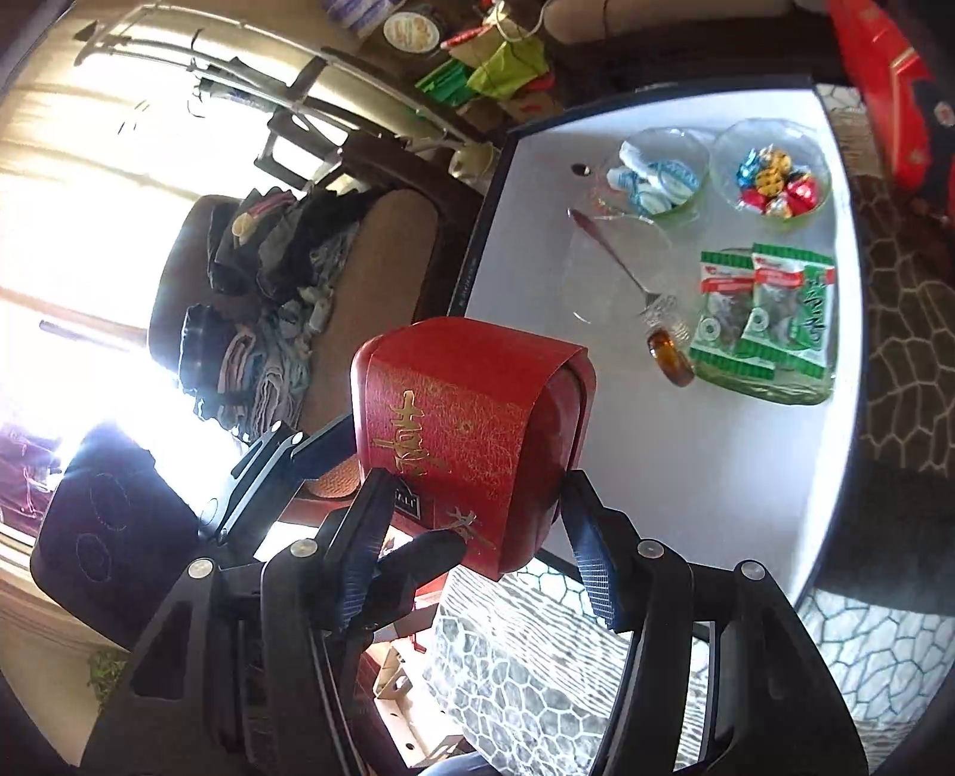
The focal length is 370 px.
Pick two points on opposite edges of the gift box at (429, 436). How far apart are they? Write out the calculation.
True size: about 7.0 cm
Endpoints: (355, 418), (566, 470)
Size in the image = sqrt((566 - 355)^2 + (470 - 418)^2) = 217 px
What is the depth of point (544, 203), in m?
0.334
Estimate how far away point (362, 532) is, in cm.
8.6
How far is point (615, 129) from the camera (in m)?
0.243
